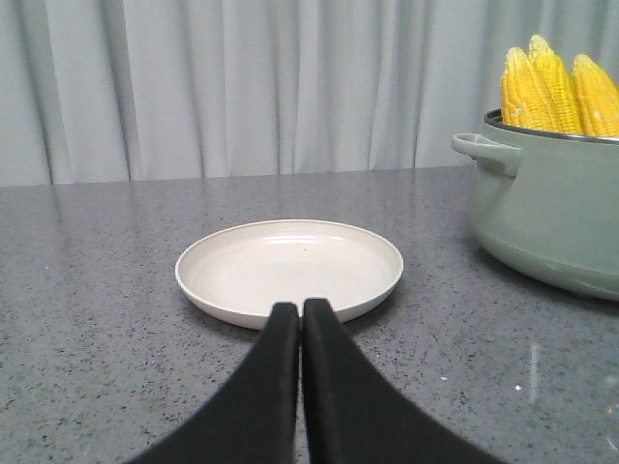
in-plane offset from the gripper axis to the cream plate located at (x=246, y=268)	45 millimeters to the left / 144 millimeters down
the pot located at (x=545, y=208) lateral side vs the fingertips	right
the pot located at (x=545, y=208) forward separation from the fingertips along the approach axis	251 millimeters
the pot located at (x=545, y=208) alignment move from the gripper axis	198 millimeters to the right / 65 millimeters down
